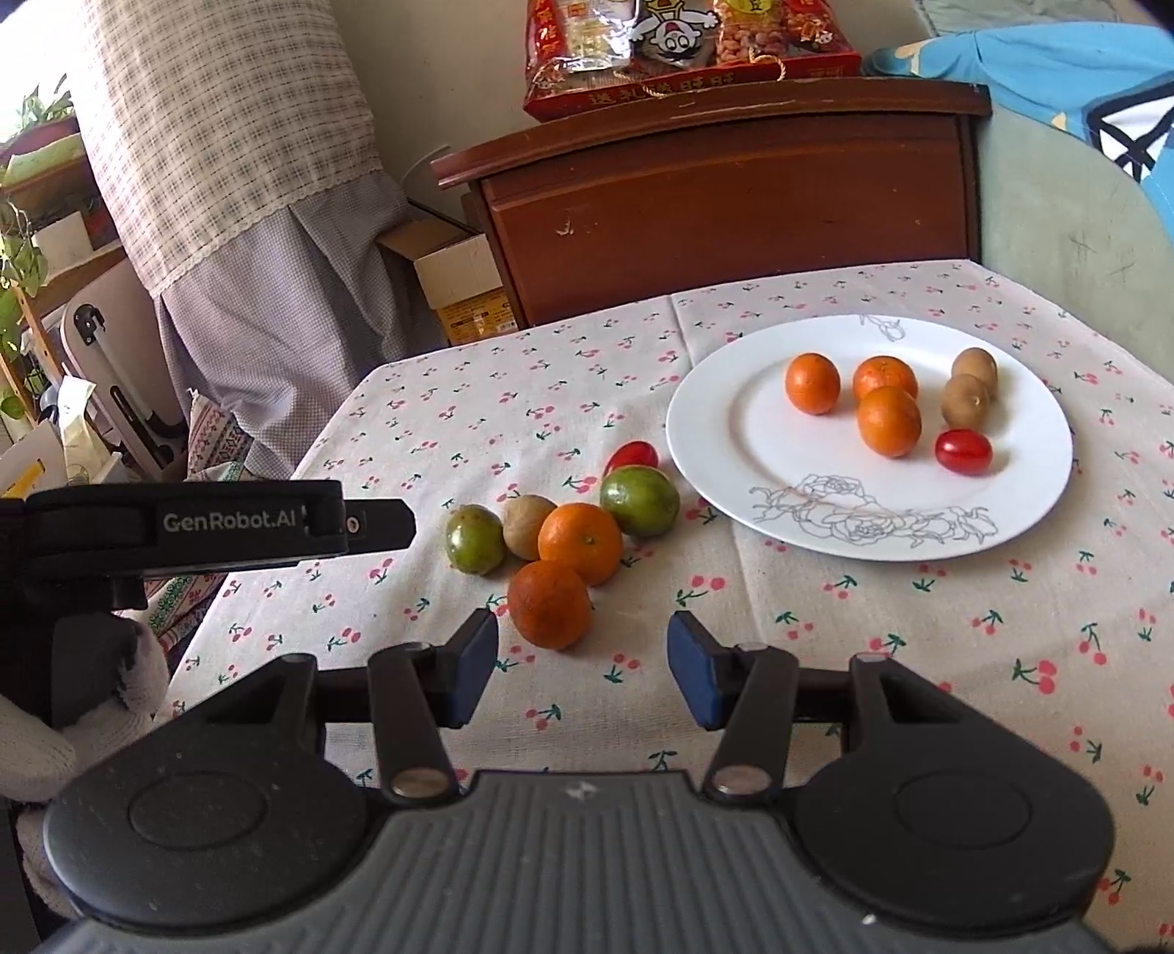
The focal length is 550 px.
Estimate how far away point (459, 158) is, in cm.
39.0
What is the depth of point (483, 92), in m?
0.674
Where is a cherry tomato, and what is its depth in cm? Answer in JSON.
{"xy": [962, 450], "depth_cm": 18.4}
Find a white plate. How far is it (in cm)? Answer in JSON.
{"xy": [1028, 505], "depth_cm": 15.7}
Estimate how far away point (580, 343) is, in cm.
40.1
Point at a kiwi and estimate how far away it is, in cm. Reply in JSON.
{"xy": [527, 525], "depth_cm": 22.2}
